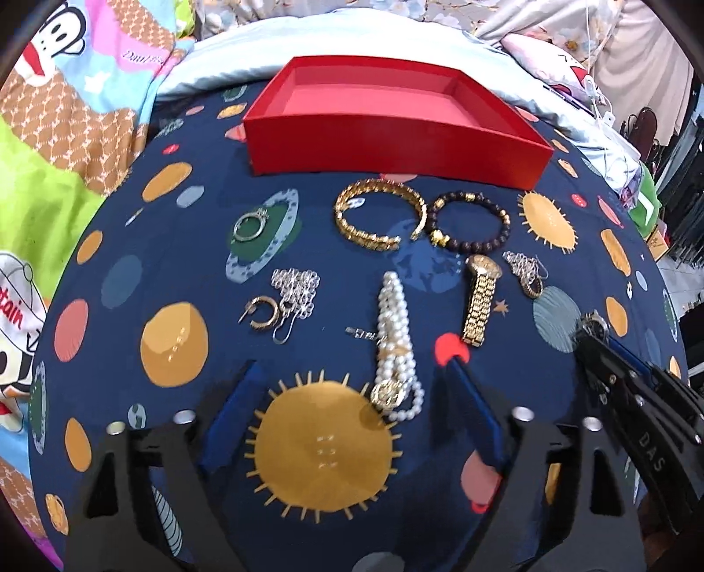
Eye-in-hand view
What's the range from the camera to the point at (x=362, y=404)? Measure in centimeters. Approximately 11.3 cm.
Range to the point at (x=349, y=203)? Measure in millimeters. Approximately 175 mm.
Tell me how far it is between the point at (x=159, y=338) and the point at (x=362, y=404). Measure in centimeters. Approximately 11.3 cm.
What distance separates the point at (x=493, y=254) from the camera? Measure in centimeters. Approximately 16.2 cm.
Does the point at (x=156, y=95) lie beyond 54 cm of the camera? No.
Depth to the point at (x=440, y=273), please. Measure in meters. Approximately 0.151 m.
